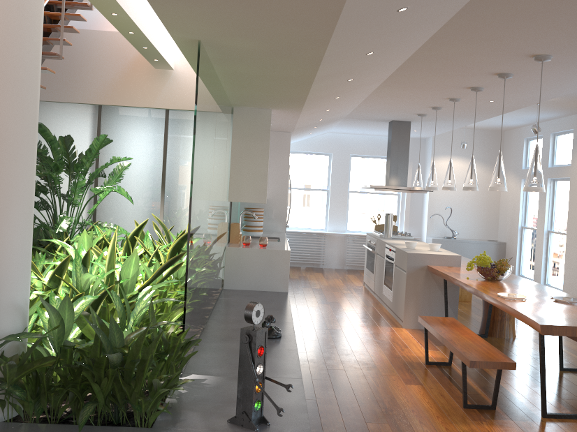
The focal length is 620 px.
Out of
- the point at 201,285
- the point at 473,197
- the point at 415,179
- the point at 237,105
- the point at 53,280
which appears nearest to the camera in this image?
the point at 53,280

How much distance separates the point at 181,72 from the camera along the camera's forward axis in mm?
6934

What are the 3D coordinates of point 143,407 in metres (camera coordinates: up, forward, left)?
(-0.83, 2.72, 0.63)

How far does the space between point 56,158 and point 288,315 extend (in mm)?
2654

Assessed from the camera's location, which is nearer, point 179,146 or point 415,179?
point 179,146

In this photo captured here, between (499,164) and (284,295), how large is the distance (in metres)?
2.47

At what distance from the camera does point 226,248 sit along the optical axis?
646 cm

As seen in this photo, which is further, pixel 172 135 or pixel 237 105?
pixel 172 135

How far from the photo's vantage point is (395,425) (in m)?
3.94

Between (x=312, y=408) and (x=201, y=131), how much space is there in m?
1.97

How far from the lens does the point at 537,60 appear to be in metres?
4.46

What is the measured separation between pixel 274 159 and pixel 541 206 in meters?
4.16

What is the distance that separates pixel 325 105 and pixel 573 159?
160 inches

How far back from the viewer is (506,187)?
17.0 feet

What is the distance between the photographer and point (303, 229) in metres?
11.7

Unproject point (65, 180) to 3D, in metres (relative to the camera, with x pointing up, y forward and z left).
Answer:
(0.40, 7.04, 2.52)

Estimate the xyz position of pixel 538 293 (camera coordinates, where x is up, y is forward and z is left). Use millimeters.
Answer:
(-645, 5138, -2085)

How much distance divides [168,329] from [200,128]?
4.13ft

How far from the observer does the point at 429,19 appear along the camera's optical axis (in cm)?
351

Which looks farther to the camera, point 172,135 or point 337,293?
point 337,293

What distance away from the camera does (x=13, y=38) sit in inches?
107

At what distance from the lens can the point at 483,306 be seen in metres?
6.76

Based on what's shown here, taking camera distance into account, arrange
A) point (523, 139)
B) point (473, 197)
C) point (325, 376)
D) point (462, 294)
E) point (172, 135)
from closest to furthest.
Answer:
point (325, 376) < point (172, 135) < point (462, 294) < point (523, 139) < point (473, 197)
